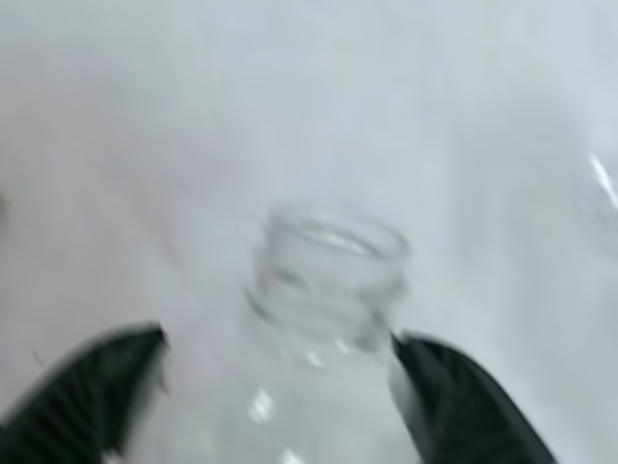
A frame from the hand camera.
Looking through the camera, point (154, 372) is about 12.5 centimetres away.
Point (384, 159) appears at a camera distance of 18.4 centimetres.
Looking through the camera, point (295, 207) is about 18.5 centimetres away.
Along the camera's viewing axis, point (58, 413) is 10.3 centimetres out.
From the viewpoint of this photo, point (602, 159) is 18.4 centimetres away.
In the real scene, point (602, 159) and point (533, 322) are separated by 4.3 centimetres, point to point.
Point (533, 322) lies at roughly 20.0 centimetres from the camera.
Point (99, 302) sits 19.8 centimetres from the camera.
